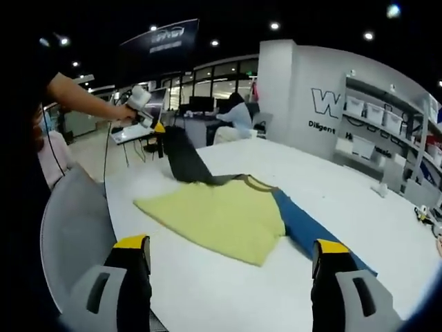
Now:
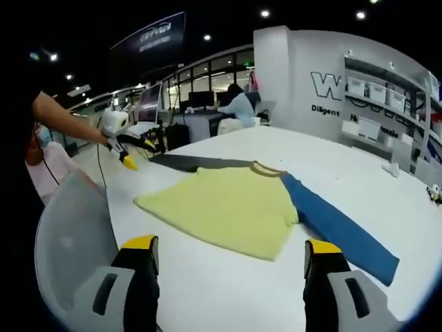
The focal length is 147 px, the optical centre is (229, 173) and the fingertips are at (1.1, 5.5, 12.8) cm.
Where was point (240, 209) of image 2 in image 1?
[233, 219]
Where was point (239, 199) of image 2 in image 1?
[232, 210]
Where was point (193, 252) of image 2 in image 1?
[186, 253]
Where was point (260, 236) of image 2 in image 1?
[250, 244]
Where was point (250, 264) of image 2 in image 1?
[239, 268]
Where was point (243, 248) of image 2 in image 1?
[233, 253]
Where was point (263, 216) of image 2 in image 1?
[254, 227]
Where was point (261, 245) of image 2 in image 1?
[250, 252]
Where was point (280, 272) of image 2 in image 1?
[266, 277]
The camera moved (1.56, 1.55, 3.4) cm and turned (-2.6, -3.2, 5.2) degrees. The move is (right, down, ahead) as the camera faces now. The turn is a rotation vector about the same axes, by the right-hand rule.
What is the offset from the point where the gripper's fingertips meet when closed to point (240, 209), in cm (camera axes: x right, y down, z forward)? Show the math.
Same point in image 1: (233, 219)
Lens distortion: small
Without the rotation = (233, 219) rotated by (2.6, 3.2, -5.2) degrees = (245, 211)
Disparity in x = 245 − 240 = 5 px, too small to triangulate
Estimated depth ≈ 32.2 cm
Right of the camera ≈ 2.6 cm
Down from the camera ≈ 8.3 cm
From the fingertips = (right, down, depth) − fingertips = (2.6, 8.3, 32.2) − (1.1, 5.5, 12.8) = (1.5, 2.8, 19.4) cm
Between the fingers? no
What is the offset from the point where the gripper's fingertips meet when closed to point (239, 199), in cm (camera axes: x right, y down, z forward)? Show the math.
Same point in image 1: (232, 210)
Lens distortion: small
Without the rotation = (232, 210) rotated by (2.6, 3.2, -5.2) degrees = (243, 202)
Disparity in x = 243 − 239 = 4 px, too small to triangulate
Estimated depth ≈ 35.5 cm
Right of the camera ≈ 2.5 cm
Down from the camera ≈ 6.5 cm
From the fingertips = (right, down, depth) − fingertips = (2.5, 6.5, 35.5) − (1.1, 5.5, 12.8) = (1.4, 1.0, 22.7) cm
Between the fingers? no
